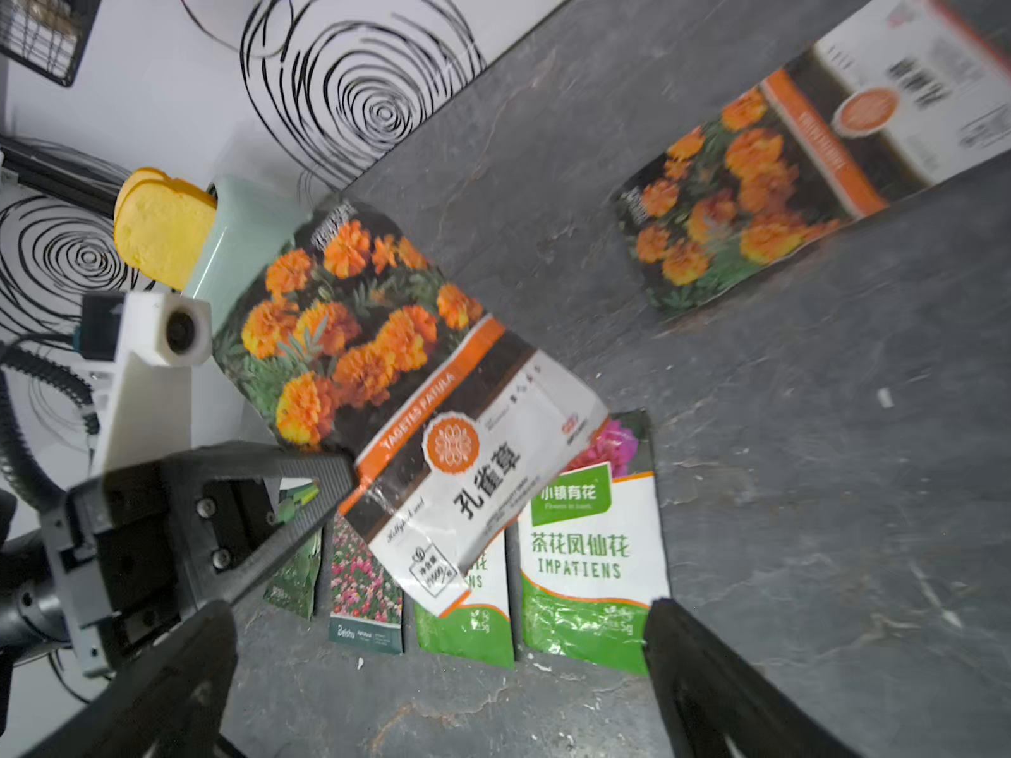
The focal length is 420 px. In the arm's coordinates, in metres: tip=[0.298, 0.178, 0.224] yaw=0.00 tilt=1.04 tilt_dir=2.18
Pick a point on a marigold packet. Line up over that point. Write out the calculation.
Marigold packet: at (900, 103)
Spot straight below the gripper: (708, 567)
Error right in the image ≈ 0.127 m
Error up in the image ≈ 0.215 m
Image right, in the arm's axes = (cos(yaw), sin(yaw)) = (cos(0.00), sin(0.00)) = (1.000, 0.000)
Image up, in the arm's axes = (-sin(yaw), cos(yaw)) = (0.000, 1.000)
Move = error right · image right + error up · image up = 0.127 · (1.000, 0.000) + 0.215 · (0.000, 1.000) = (0.127, 0.215) m
Target = tip + move = (0.298, 0.178) + (0.127, 0.215) = (0.425, 0.393) m
Length of the move = √(0.127² + 0.215²) = 0.250 m
Already lined up (within 0.02 m)? 0.250 ≥ 0.02, so no
